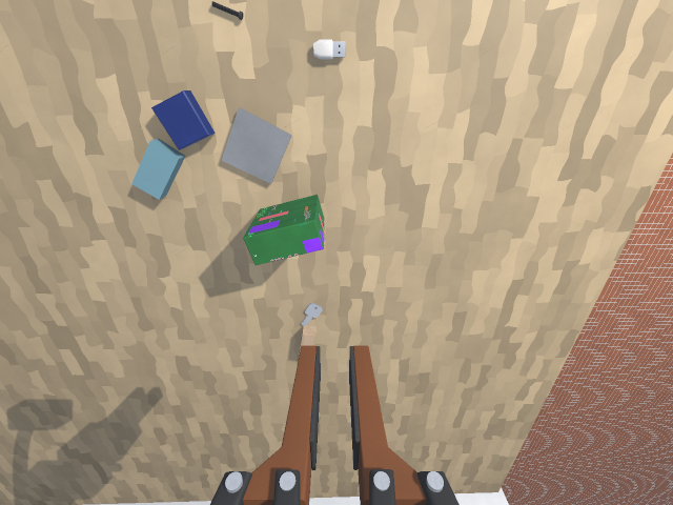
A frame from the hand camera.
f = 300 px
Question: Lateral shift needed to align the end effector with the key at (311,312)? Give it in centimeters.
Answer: About 3.4 centimeters to the left.

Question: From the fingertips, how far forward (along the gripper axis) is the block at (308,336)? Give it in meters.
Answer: About 0.221 meters.

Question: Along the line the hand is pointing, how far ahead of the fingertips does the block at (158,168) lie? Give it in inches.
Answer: Looks like 8.7 inches.

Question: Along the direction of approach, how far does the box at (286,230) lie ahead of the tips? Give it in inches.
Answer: Around 6.3 inches forward.

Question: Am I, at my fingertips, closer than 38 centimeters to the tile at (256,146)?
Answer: yep

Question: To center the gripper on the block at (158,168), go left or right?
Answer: Left.

